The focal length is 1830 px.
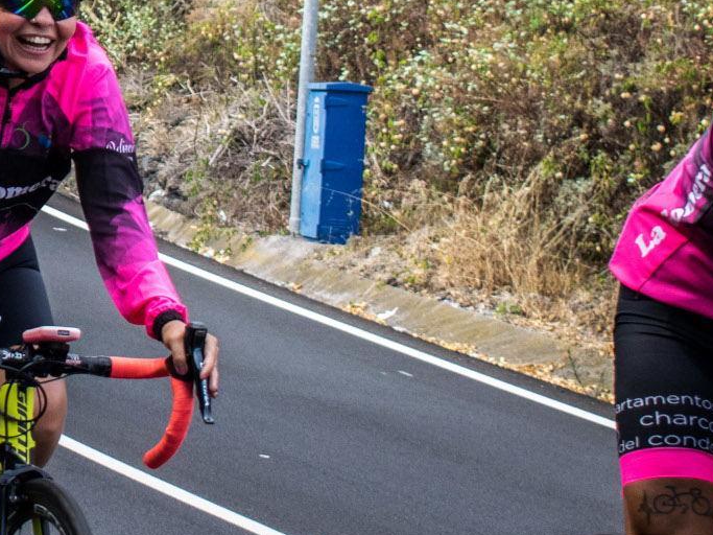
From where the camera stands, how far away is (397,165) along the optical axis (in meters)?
16.8

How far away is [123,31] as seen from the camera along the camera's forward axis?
21988 mm

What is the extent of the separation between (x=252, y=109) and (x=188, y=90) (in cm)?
192

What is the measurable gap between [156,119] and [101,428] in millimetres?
11195

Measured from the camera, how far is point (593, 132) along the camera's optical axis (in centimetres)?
1477

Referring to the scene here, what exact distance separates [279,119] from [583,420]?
807 cm

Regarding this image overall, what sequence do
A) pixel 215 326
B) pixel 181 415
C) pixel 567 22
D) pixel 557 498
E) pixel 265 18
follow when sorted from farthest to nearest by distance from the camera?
pixel 265 18, pixel 567 22, pixel 215 326, pixel 557 498, pixel 181 415

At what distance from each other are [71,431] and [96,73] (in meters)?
5.12

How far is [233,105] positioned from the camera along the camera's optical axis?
61.4 feet

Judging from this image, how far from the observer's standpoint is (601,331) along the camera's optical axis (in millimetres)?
12855

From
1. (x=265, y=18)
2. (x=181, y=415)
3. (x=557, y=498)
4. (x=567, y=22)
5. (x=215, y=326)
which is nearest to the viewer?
(x=181, y=415)

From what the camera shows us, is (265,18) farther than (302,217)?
Yes

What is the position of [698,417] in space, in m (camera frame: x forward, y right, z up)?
(3.93, 0.70, -0.31)

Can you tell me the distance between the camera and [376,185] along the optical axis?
1639 cm

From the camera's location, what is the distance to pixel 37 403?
3.97 m

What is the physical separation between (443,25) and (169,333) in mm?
13507

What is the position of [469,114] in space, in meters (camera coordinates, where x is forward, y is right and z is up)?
(15.61, 0.92, 1.27)

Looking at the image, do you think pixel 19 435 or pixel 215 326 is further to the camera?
pixel 215 326

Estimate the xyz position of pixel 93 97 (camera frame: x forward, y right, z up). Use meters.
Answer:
(4.19, -0.60, 0.39)

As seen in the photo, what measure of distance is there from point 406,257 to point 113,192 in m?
10.8

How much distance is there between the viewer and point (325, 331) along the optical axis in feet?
41.9

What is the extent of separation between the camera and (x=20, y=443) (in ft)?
12.5

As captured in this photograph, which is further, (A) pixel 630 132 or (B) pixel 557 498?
(A) pixel 630 132
